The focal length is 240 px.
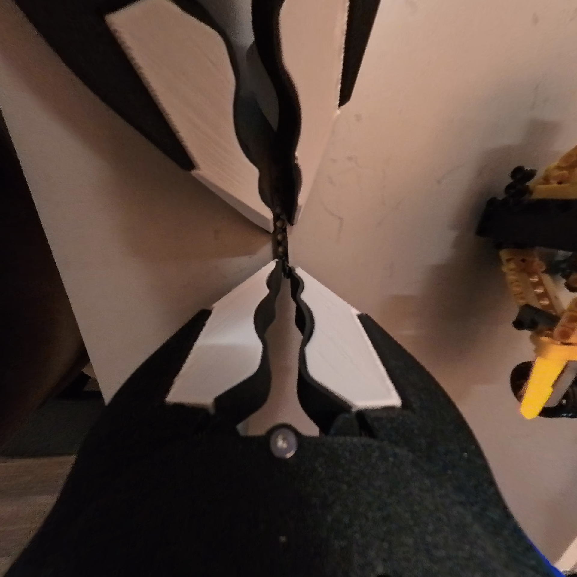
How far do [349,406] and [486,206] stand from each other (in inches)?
6.55

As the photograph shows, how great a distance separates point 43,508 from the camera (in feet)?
4.26

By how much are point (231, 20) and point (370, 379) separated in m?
0.17

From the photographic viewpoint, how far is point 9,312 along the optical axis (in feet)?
0.46

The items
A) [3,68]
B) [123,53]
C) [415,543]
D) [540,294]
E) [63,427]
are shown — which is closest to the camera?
[415,543]

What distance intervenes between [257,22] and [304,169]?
1.89 inches

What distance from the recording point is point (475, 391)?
0.22 m

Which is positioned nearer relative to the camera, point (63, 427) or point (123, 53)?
point (123, 53)

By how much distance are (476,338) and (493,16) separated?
0.668ft

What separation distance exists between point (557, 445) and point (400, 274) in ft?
0.93

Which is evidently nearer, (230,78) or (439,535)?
(439,535)

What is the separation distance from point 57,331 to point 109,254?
0.223ft

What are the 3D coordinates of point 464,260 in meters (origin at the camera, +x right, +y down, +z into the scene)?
(0.127, -0.020, 0.175)

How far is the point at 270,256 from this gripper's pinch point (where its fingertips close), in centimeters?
1.8

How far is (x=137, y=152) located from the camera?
136mm

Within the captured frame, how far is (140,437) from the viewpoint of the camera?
56 mm

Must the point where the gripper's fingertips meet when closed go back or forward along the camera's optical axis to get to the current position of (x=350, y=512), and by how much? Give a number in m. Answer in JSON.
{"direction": "back", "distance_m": 0.110}

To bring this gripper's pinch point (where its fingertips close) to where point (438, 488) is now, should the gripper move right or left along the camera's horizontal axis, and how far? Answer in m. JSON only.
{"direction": "right", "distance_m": 0.028}

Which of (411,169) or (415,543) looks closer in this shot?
(415,543)

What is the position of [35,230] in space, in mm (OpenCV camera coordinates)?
(-152, -35, 146)

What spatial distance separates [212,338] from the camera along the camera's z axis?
83 mm

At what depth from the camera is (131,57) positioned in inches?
2.39

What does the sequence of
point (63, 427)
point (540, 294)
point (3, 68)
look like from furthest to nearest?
1. point (63, 427)
2. point (540, 294)
3. point (3, 68)

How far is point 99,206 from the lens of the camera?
14.4 cm

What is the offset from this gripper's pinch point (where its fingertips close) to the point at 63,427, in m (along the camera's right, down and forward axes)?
(-0.275, 0.184, 0.143)

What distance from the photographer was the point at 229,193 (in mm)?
103

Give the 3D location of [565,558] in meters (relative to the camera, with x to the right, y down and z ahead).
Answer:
(0.397, 0.388, 0.348)
